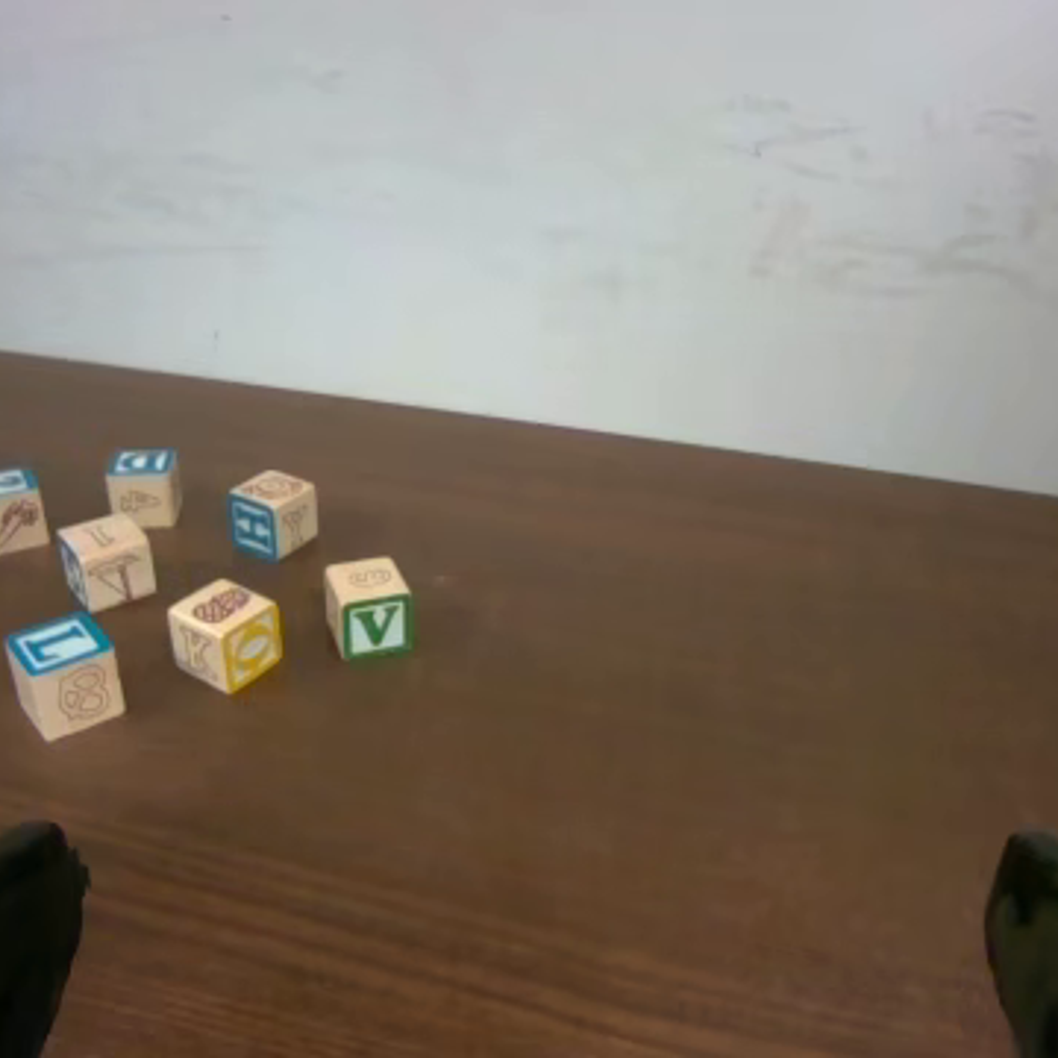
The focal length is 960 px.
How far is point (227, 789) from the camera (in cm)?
33.3
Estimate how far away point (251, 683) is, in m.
0.384
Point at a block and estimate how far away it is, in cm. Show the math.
Location: (104, 559)
Edges: (96, 518), (118, 603)
Size in pixels = √((118 - 96)² + (603 - 518)²) = 88 px
True size ≈ 3.9 cm
Depth = focal length × true size / size in pixels = 960 × 3.9 / 88 = 42.5 cm
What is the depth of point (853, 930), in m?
0.298
